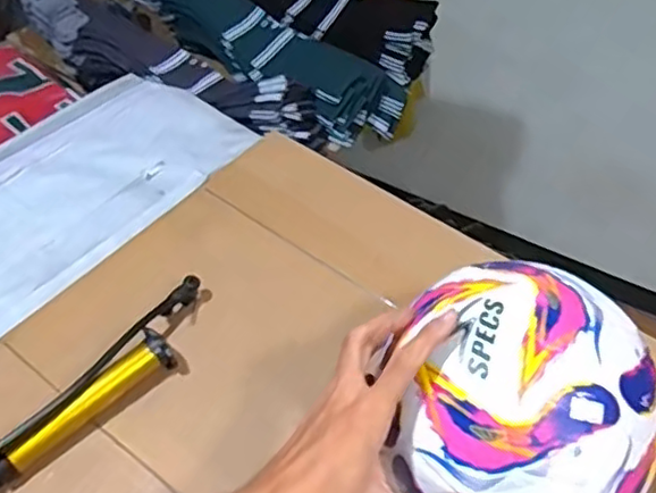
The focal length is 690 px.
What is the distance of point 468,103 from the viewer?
71.61 inches

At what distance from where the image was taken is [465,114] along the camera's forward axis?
183.4cm

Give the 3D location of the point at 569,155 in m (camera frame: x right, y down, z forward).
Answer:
(0.633, -0.240, 1.742)

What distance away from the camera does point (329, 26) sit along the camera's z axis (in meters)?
1.152

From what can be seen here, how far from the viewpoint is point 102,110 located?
3.100 ft

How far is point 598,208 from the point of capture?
5.667ft

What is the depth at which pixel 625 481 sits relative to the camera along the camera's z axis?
1.446ft

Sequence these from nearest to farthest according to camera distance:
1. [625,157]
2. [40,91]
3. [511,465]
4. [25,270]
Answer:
[511,465], [25,270], [40,91], [625,157]

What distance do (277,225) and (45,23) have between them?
596mm

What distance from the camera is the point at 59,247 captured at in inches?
31.54

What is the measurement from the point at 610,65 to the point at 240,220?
1.189m

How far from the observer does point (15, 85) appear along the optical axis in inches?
41.26

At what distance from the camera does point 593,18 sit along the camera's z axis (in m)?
1.564

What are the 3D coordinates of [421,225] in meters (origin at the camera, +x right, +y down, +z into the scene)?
(0.104, -0.024, 0.754)

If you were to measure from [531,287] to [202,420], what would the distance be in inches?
13.16

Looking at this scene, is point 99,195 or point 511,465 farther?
point 99,195

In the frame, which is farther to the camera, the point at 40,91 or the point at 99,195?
the point at 40,91

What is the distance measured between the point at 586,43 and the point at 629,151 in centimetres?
29.1

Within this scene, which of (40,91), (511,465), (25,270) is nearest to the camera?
(511,465)

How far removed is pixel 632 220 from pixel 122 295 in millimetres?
1359

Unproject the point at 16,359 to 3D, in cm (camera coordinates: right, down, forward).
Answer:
(-28.5, 10.2, 70.3)

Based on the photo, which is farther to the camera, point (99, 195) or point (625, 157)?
point (625, 157)

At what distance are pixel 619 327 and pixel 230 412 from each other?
0.354 metres
